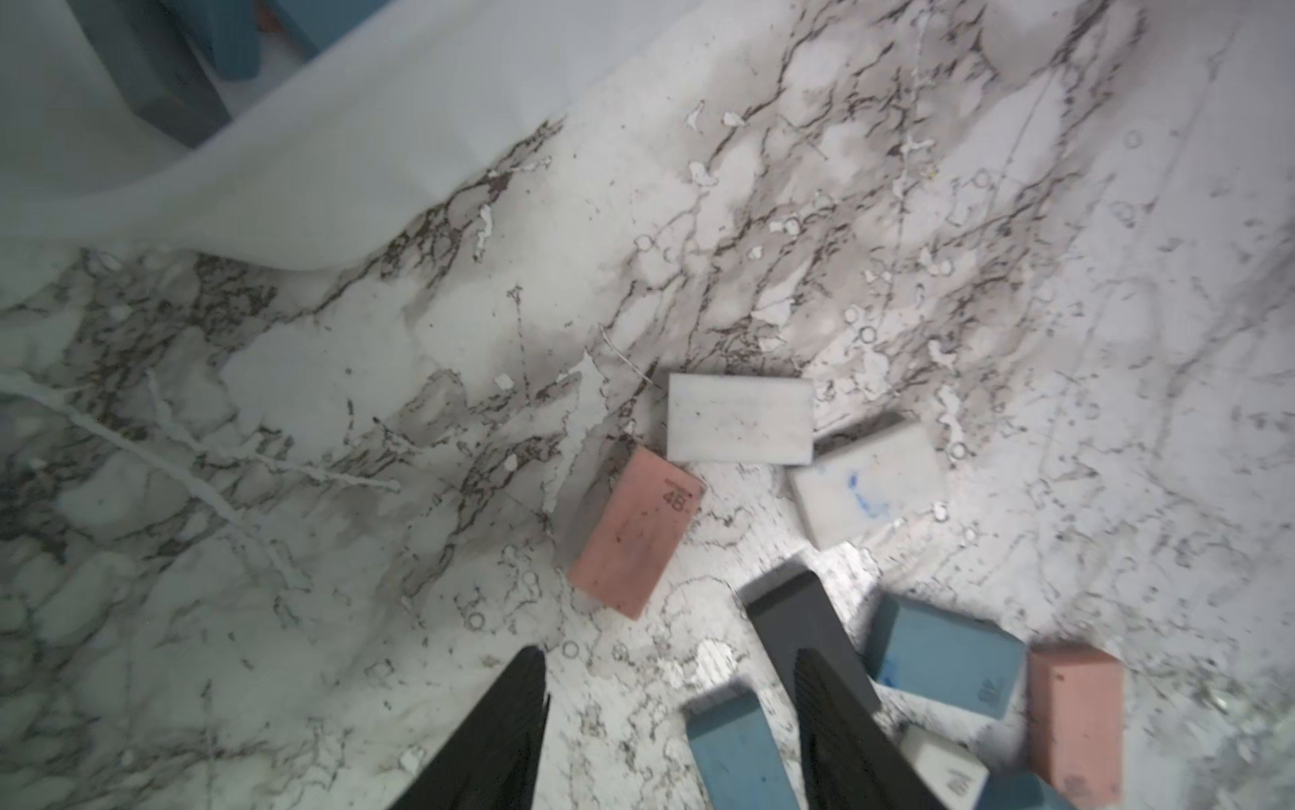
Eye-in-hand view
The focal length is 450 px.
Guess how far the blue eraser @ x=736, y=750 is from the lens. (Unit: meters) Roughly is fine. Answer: 0.14 meters.
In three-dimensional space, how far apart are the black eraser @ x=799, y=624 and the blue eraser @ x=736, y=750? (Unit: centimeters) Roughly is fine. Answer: 4 centimeters.
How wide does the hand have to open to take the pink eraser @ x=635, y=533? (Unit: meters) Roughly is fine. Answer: 0.02 meters.
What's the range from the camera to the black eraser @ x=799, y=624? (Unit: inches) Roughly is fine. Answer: 5 inches.
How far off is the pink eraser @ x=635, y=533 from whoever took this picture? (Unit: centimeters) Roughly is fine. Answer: 13 centimeters.
